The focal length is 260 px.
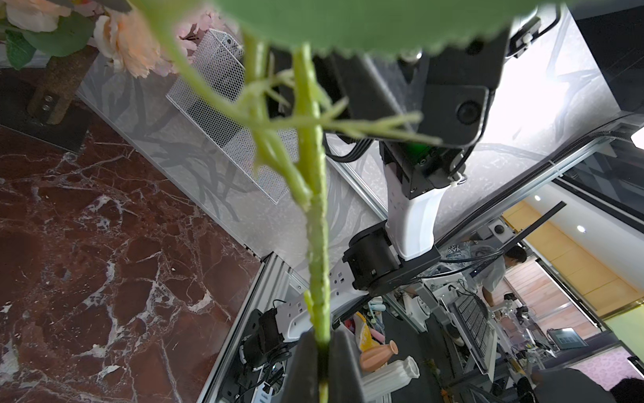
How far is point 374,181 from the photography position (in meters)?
0.75

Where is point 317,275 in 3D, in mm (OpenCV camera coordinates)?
(-1, 22, 84)

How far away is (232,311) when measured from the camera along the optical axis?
644mm

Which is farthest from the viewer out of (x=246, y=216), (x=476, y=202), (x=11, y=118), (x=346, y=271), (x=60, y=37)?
(x=246, y=216)

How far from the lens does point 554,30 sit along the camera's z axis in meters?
0.54

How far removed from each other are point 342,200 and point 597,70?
0.65 metres

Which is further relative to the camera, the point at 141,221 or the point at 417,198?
the point at 141,221

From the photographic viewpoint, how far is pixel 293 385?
69 millimetres

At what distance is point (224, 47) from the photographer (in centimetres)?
57.7

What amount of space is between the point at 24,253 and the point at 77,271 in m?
0.07

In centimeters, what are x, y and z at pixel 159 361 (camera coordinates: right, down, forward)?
(-28.6, 26.4, 47.6)

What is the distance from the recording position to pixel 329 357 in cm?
8.1

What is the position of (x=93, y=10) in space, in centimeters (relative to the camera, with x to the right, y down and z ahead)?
(-19.0, -14.8, 21.8)

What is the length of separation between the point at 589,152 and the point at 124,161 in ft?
3.77

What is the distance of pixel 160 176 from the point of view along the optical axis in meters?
0.72

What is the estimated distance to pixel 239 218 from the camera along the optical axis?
850 mm

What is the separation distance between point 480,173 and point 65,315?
91.5 centimetres

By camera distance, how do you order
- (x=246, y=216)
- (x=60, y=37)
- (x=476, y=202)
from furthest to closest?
1. (x=246, y=216)
2. (x=476, y=202)
3. (x=60, y=37)

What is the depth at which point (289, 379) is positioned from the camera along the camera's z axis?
0.07 m

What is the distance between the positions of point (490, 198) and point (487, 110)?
77.1 cm

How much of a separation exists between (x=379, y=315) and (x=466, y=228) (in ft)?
1.99

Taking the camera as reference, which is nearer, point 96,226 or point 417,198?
point 417,198

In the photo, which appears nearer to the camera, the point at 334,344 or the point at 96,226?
the point at 334,344
